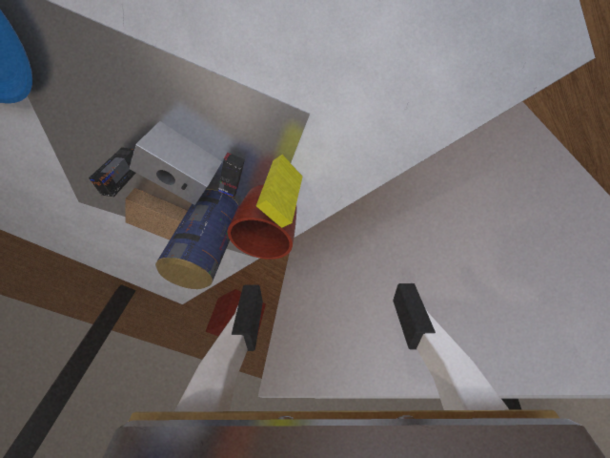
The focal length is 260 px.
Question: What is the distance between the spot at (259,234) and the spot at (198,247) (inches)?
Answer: 3.8 inches.

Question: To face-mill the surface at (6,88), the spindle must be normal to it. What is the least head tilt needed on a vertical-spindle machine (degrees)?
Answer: 24 degrees.

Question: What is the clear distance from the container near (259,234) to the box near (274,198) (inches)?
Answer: 0.6 inches.

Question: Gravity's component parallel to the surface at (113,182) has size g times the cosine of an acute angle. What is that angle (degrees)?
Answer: 0 degrees.

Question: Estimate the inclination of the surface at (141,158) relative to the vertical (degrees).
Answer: 90 degrees.

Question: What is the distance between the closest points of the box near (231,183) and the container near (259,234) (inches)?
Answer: 0.5 inches.

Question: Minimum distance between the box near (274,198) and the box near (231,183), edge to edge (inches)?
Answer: 1.4 inches.

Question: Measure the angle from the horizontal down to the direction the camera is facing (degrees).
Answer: 40 degrees.

